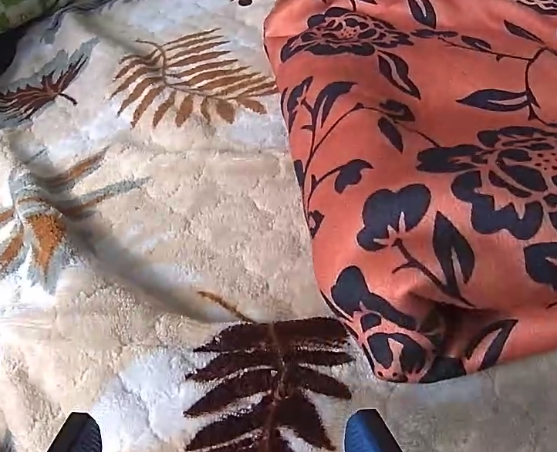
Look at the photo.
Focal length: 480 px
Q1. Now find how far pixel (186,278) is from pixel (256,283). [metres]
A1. Around 0.036 metres, point to point.

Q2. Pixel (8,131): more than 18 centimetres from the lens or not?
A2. Yes.

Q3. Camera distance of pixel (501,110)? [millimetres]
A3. Close to 179 millimetres.

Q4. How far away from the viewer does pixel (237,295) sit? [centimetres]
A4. Estimated at 21.8 centimetres.

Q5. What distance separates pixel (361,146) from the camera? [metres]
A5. Around 0.164 metres.

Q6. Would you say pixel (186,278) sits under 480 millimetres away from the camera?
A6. Yes.

